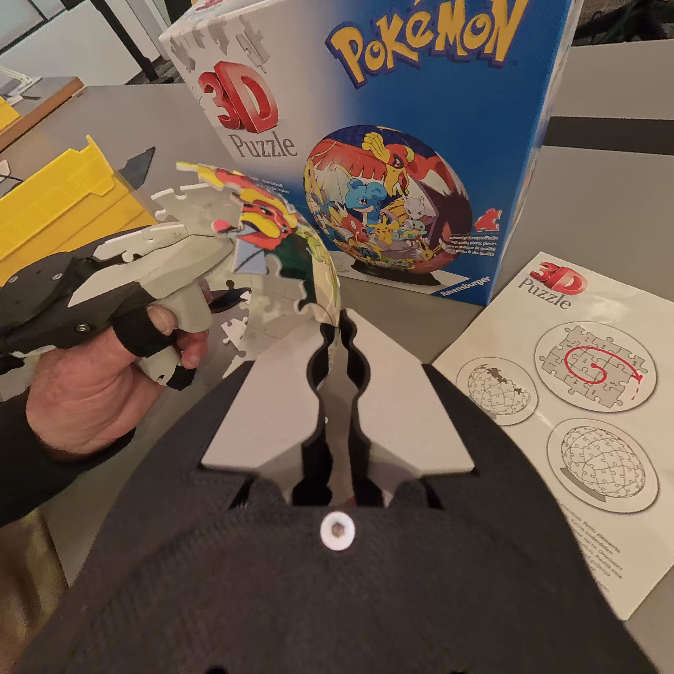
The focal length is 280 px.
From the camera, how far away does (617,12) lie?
3.662ft

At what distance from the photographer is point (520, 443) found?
0.176 metres

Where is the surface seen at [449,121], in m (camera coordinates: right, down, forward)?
(0.049, -0.095, 0.124)

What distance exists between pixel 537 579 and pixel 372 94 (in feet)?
0.561

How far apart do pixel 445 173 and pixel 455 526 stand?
155 millimetres

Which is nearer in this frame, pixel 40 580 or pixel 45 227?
pixel 40 580

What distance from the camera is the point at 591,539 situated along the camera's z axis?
148mm

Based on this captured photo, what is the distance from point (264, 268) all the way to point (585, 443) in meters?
0.205

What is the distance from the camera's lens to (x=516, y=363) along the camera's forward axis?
0.656 ft

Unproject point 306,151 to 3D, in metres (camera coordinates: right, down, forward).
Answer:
(-0.018, -0.113, 0.172)

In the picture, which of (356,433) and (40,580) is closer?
(356,433)

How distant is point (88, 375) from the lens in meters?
0.171

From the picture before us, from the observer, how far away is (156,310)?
6.69 inches

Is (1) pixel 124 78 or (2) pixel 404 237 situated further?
(1) pixel 124 78

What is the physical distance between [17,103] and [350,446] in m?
2.195

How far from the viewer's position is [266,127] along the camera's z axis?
170 millimetres

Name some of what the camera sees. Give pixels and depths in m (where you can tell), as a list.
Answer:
- yellow bin [62,207]
- instruction leaflet [547,401]: 0.183 m

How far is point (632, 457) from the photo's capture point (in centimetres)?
15.8
